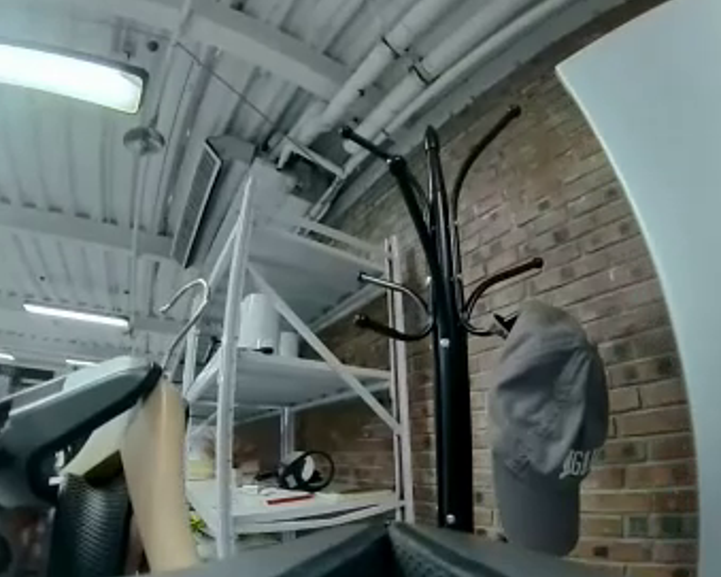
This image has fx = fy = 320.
<question>Measure the rack at (447, 341) to pixel (239, 135), straight line.</question>
<answer>approx. 2006 mm</answer>
<question>How far back from the lens is the rack at (447, 341)?</question>
<answer>approx. 447 mm</answer>
<question>Tell me how far into the scene pixel (460, 86) sits, measured from the camera.</question>
<answer>approx. 1321 mm</answer>
